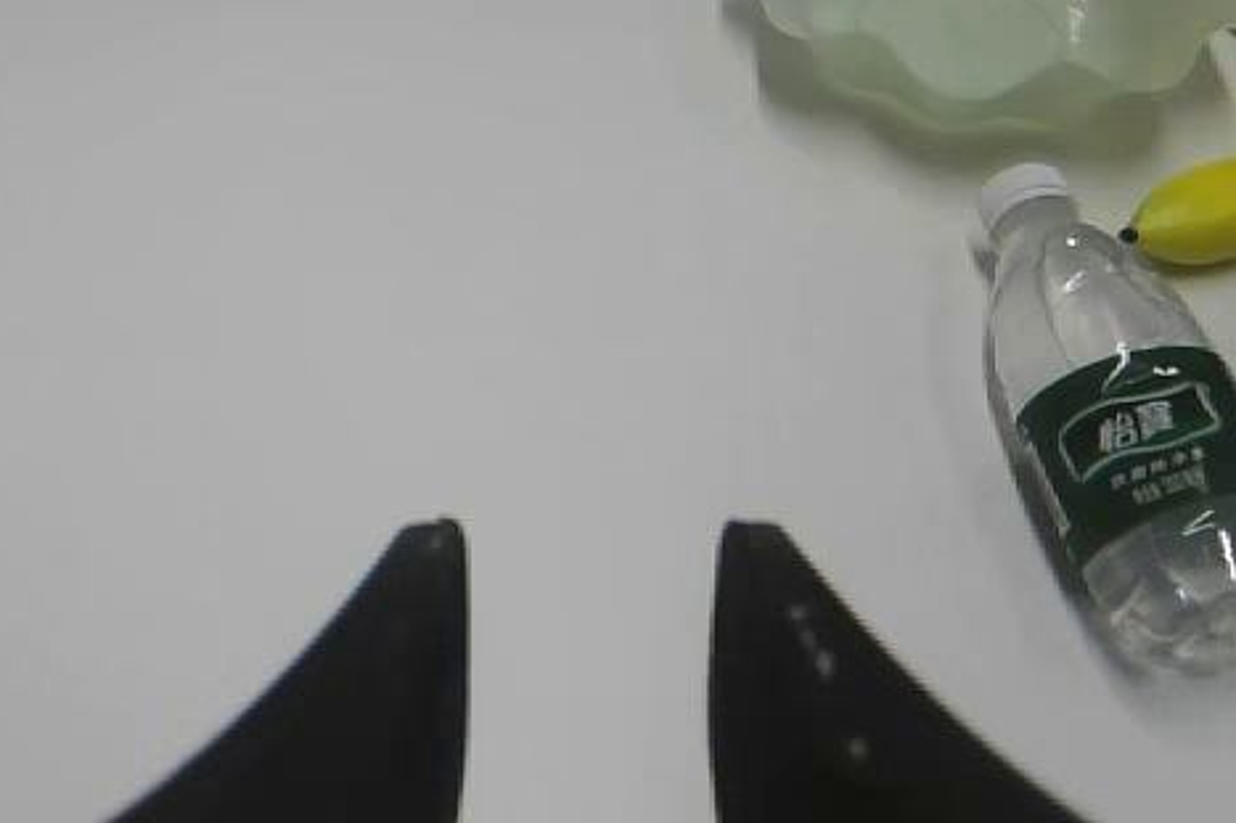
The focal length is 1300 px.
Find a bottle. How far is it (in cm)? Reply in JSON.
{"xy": [1189, 538], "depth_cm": 35.2}
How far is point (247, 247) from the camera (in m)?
0.485
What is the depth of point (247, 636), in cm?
37.9
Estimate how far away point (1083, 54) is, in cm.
57.2
